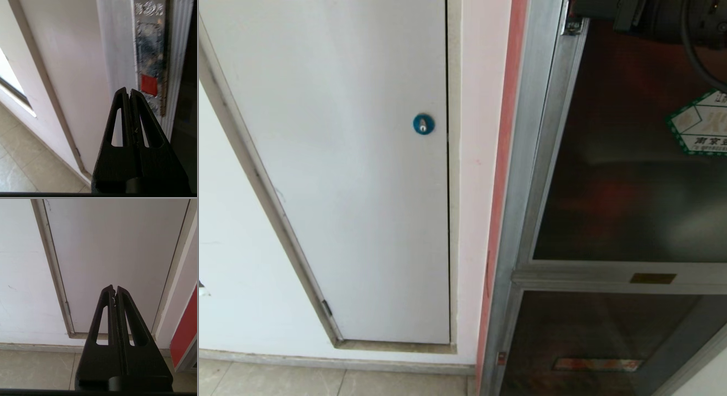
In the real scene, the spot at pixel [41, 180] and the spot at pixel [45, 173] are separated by 0.06 m, point to point.
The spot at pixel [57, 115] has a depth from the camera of 1.05 m.
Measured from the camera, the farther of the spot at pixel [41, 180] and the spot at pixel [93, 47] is the spot at pixel [41, 180].
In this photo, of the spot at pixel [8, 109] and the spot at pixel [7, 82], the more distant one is the spot at pixel [8, 109].
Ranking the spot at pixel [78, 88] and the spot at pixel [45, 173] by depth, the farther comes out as the spot at pixel [45, 173].
